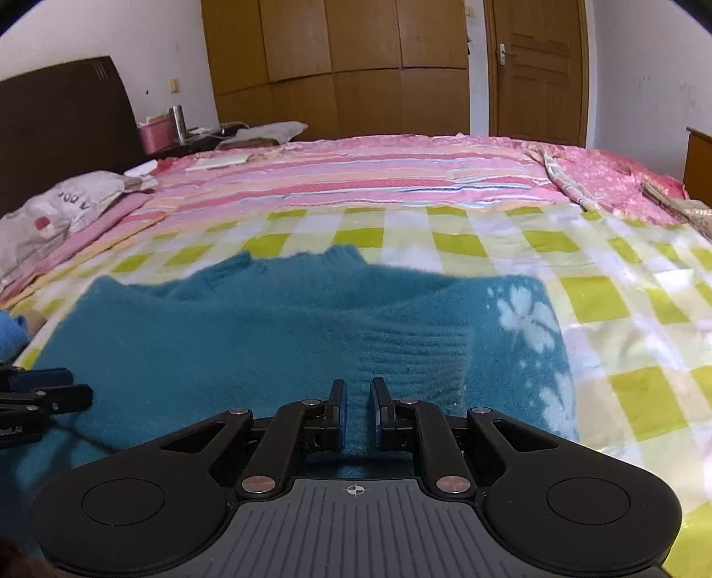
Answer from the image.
For this image, determine the depth of the spot at pixel (587, 229). -> around 32.9cm
What's the range from the camera to the spot at pixel (436, 387)? -> around 15.4cm
I want to know how far the spot at pixel (541, 322) is from the camera. -> around 18.4cm
Given the spot at pixel (289, 491) and the spot at pixel (258, 323), return the one farther from the camera. -> the spot at pixel (258, 323)
